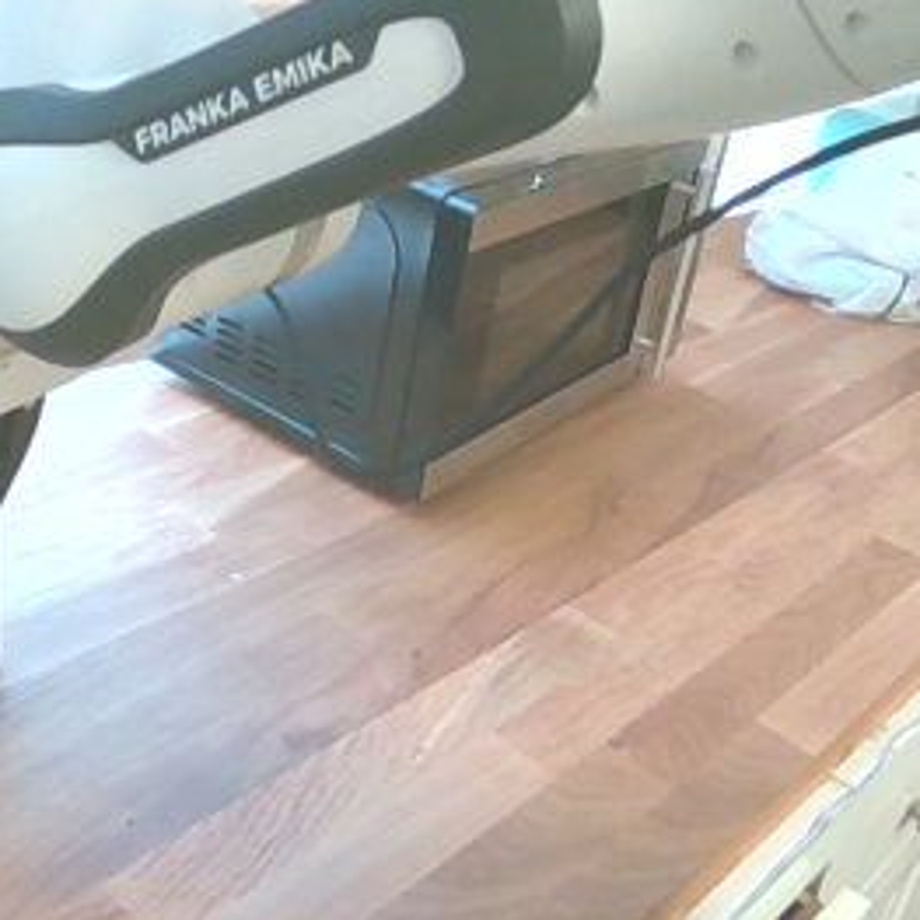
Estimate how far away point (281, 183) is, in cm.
42.6
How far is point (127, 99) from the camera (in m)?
0.446
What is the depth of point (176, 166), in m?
0.441
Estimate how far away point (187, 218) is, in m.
0.444
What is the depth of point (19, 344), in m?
0.493
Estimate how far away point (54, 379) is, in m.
0.696
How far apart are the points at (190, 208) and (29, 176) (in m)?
0.060
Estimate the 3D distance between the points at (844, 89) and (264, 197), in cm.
17.5
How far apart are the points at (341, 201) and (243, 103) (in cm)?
4.2
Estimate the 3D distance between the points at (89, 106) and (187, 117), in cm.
4.1
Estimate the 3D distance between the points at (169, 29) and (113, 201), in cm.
12.4
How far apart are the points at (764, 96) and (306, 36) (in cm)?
13.5
